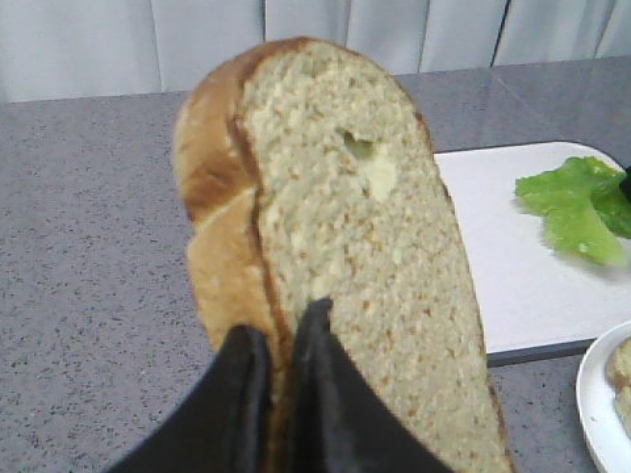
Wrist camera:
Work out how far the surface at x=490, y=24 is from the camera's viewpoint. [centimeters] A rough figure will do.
approx. 76 centimeters
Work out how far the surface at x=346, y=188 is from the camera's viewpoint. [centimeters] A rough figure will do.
approx. 15 centimeters
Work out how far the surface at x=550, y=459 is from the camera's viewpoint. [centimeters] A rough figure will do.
approx. 37 centimeters
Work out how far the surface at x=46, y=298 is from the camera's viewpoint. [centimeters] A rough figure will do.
approx. 45 centimeters
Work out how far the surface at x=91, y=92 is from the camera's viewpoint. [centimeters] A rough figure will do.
approx. 69 centimeters
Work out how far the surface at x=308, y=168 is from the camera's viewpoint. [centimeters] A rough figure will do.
approx. 14 centimeters
